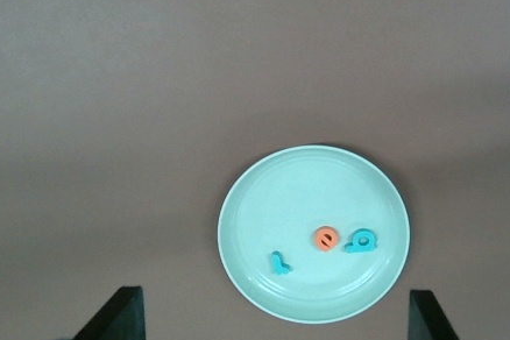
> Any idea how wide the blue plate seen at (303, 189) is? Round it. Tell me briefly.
Close to 20 centimetres.
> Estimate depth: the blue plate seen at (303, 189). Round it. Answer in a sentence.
It's 47 centimetres away.
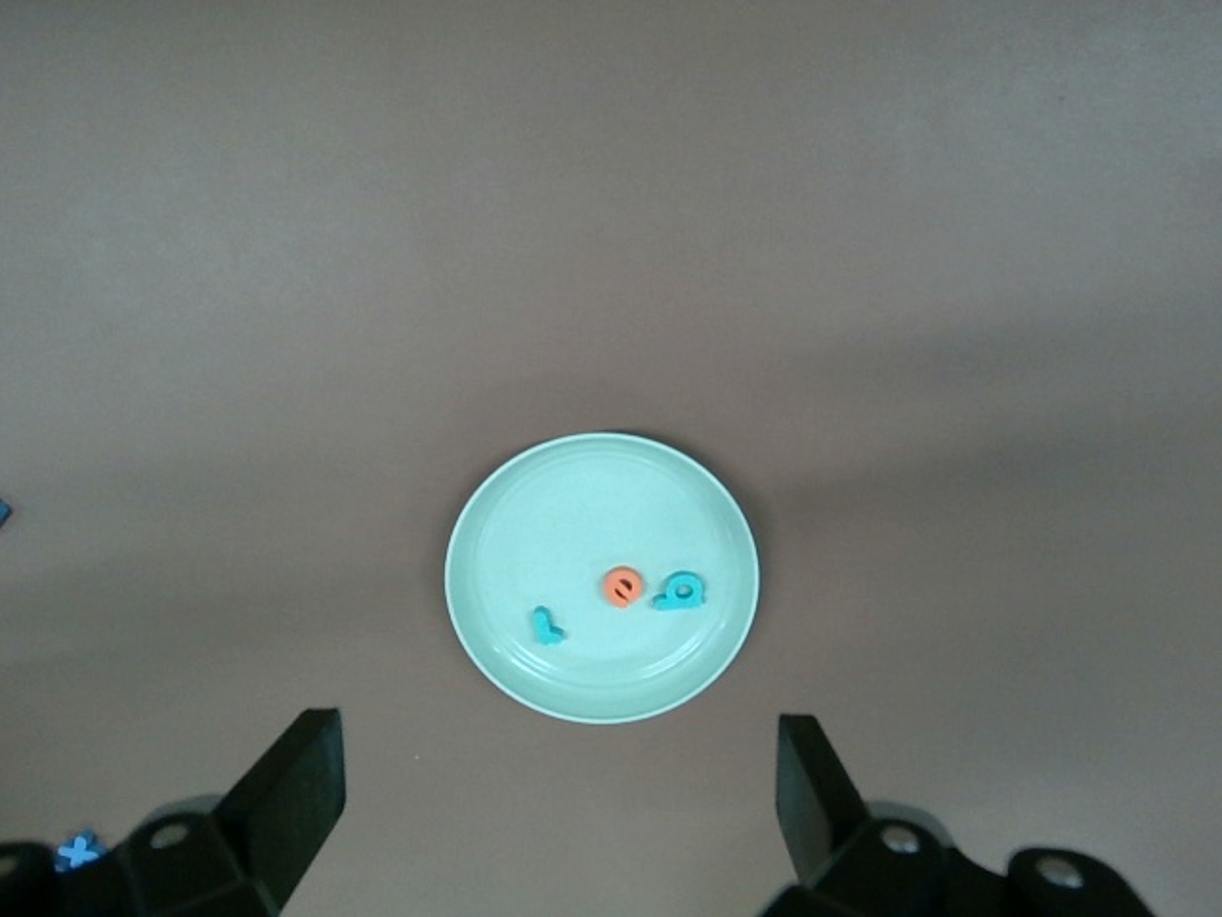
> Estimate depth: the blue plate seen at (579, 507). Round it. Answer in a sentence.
It's 47 centimetres away.
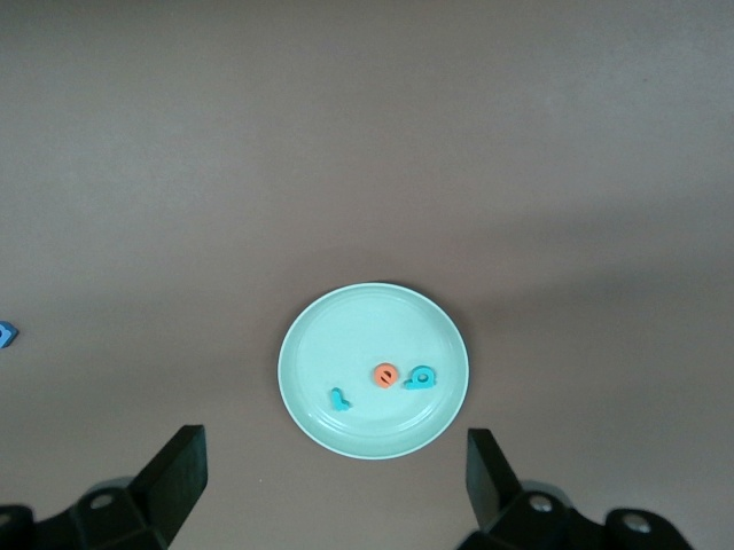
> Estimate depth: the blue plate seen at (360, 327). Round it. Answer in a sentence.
It's 47 centimetres away.
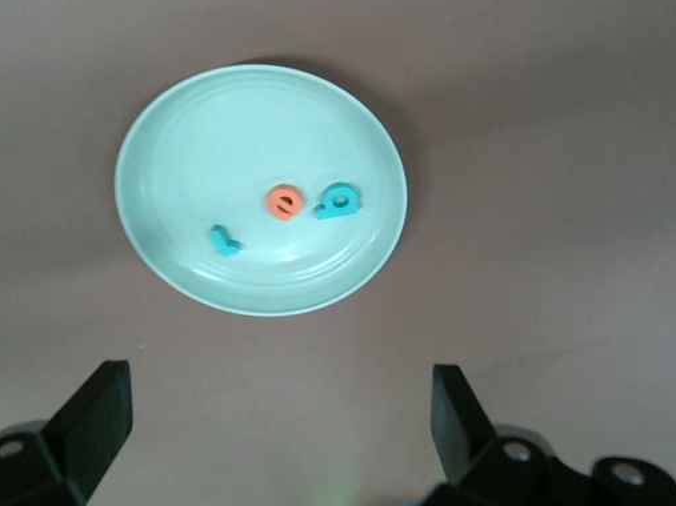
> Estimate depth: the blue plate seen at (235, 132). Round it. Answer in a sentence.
It's 35 centimetres away.
